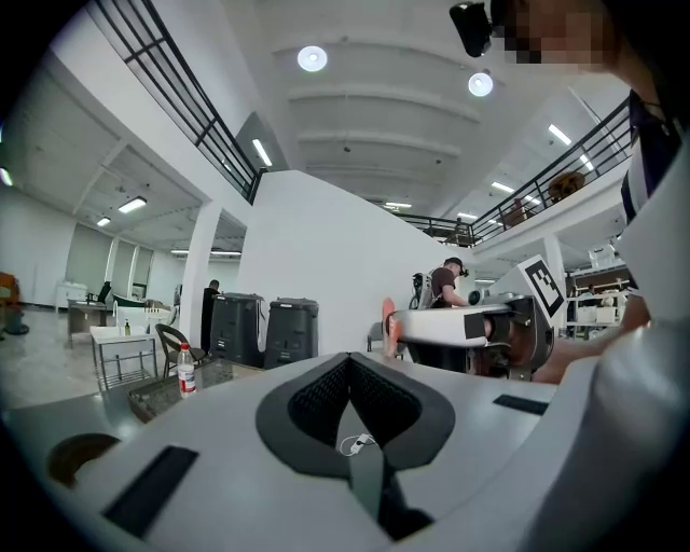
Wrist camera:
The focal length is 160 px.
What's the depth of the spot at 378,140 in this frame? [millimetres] 4207 millimetres
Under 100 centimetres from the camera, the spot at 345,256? no
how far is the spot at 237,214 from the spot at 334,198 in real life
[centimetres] 173.7 centimetres
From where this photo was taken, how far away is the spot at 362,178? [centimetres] 596.7 centimetres
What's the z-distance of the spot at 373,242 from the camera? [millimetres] 2669 millimetres
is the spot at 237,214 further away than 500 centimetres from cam no
